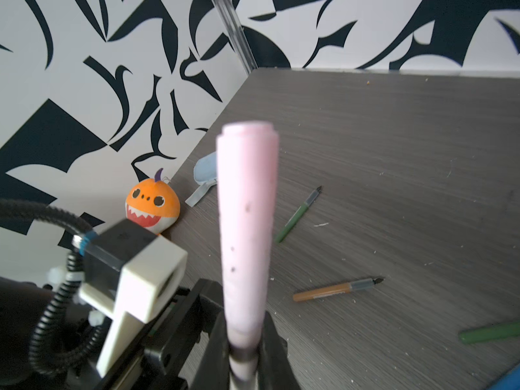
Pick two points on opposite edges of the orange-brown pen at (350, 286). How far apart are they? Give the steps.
Actual span ≈ 12.4 cm
Edges: (292, 298), (383, 280)
Apparent span = √((383 − 292)² + (298 − 280)²) = 93 px
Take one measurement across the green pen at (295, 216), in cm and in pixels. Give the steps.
Actual span ≈ 12.4 cm
Edges: (276, 241), (321, 186)
Apparent span = √((321 − 276)² + (241 − 186)²) = 71 px
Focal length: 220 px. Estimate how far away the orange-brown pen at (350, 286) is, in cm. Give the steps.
Distance = focal length × actual span ÷ apparent span = 220 × 12.4 ÷ 93 = 29.3 cm
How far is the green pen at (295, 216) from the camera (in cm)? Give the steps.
Distance = focal length × actual span ÷ apparent span = 220 × 12.4 ÷ 71 = 38.4 cm
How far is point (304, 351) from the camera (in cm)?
29.5
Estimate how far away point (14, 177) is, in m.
0.452
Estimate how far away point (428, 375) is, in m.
0.234
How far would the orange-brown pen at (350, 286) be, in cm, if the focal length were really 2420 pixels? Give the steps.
Distance = focal length × actual span ÷ apparent span = 2420 × 12.4 ÷ 93 = 322.7 cm
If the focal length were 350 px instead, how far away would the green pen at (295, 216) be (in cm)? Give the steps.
Distance = focal length × actual span ÷ apparent span = 350 × 12.4 ÷ 71 = 61.1 cm
